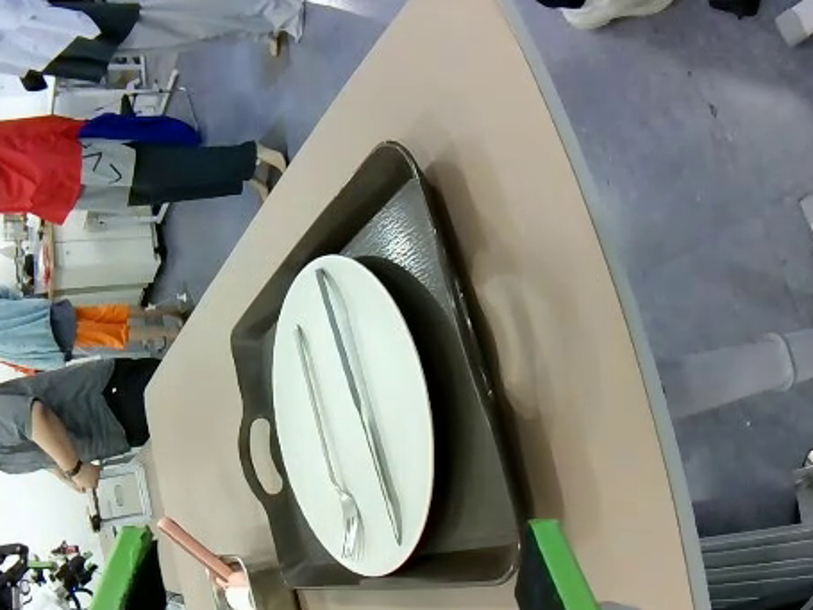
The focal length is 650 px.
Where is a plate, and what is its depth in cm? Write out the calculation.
Position in the image: (352, 414)
Opposite edges: (327, 257), (380, 575)
Span in the image = sqrt((380 - 327)**2 + (575 - 257)**2) = 322 px
Real span ~ 25.4 cm
Distance from the camera = focal length * real span / span in the image = 650 * 25.4 / 322 = 51.3 cm
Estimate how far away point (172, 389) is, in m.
1.10
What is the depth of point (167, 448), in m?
1.21
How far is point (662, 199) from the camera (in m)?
1.14
